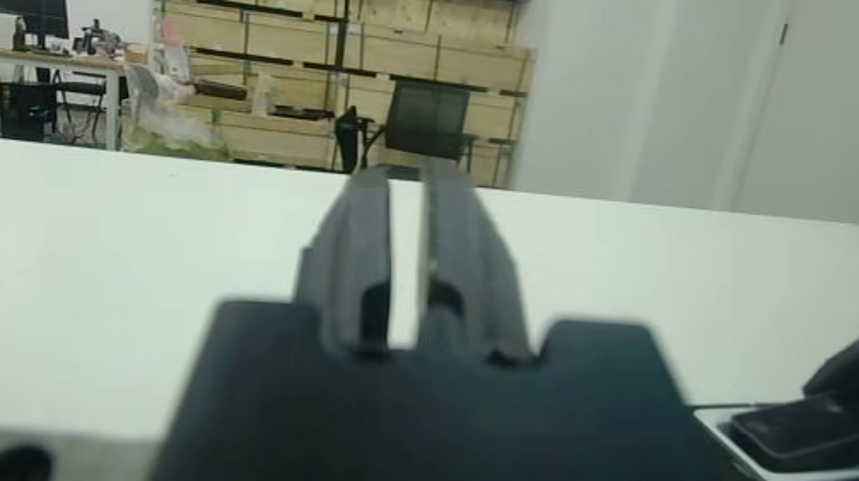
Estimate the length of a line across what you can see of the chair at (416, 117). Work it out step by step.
True size ≈ 42.2 cm
Opposite edges: (416, 81), (416, 152)
Size in pixels = 152 − 81 = 71 px
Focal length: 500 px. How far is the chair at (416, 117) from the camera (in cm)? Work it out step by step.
Depth = focal length × true size ÷ size in pixels = 500 × 42.2 ÷ 71 = 297.2 cm
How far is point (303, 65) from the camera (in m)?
3.09
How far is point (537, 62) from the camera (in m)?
3.06
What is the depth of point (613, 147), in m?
3.16
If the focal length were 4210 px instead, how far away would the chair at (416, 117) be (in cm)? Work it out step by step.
Depth = focal length × true size ÷ size in pixels = 4210 × 42.2 ÷ 71 = 2502.3 cm
